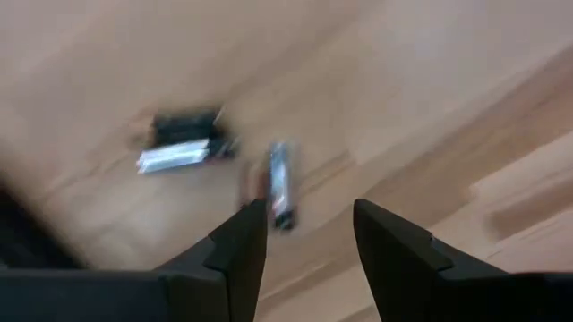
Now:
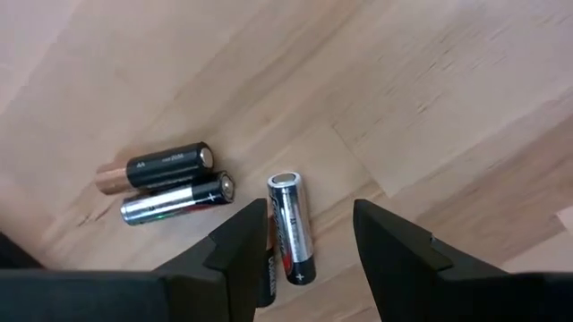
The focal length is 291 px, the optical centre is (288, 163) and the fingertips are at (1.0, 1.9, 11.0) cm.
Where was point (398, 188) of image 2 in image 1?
[366, 157]
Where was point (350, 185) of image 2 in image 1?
[331, 153]
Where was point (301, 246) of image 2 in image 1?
[286, 200]
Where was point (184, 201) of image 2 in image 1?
[195, 157]
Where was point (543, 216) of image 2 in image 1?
[464, 187]
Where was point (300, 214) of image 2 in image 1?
[290, 173]
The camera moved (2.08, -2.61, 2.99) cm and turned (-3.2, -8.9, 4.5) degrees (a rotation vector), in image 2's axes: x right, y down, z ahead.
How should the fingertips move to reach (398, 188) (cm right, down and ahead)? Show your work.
Match in image 1: (366, 157)
Lens distortion: small
Without the rotation = (366, 157) rotated by (3.2, 8.9, -4.5) degrees = (416, 132)
Disparity in y = 132 - 188 = -56 px
Pixels from centre = 132 - 163 = -31 px
Depth = (focal length * move down - pixels from centre * move ahead) / disparity = (291 * (-2.61) - (-31) * 2.99) / (-56) = (-759.51 - (-92.69)) / (-56) = -666.82 / (-56) = 11.9 cm
Right of the camera = (x - centre x) * depth / focal length = (398 - 288) * 11.9 / 291 = 4.5 cm
Down from the camera = (y - centre y) * depth / focal length = (188 - 163) * 11.9 / 291 = 1.0 cm
From the fingertips = (right, down, depth) - fingertips = (4.5, 1.0, 11.9) - (1.0, 1.9, 11.0) = (3.5, -0.9, 0.9) cm
Would closing now pinch that exact spot? maybe
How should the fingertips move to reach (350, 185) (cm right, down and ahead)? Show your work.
Match in image 1: (331, 153)
Lens distortion: small
Without the rotation = (331, 153) rotated by (3.2, 8.9, -4.5) degrees = (377, 131)
Disparity in y = 131 - 185 = -54 px
Pixels from centre = 131 - 163 = -32 px
Depth = (focal length * move down - pixels from centre * move ahead) / disparity = (291 * (-2.61) - (-32) * 2.99) / (-54) = (-759.51 - (-95.68)) / (-54) = -663.83 / (-54) = 12.3 cm
Right of the camera = (x - centre x) * depth / focal length = (350 - 288) * 12.3 / 291 = 2.6 cm
Down from the camera = (y - centre y) * depth / focal length = (185 - 163) * 12.3 / 291 = 0.9 cm
From the fingertips = (right, down, depth) - fingertips = (2.6, 0.9, 12.3) - (1.0, 1.9, 11.0) = (1.6, -1.0, 1.3) cm
Would closing now pinch that exact spot? no
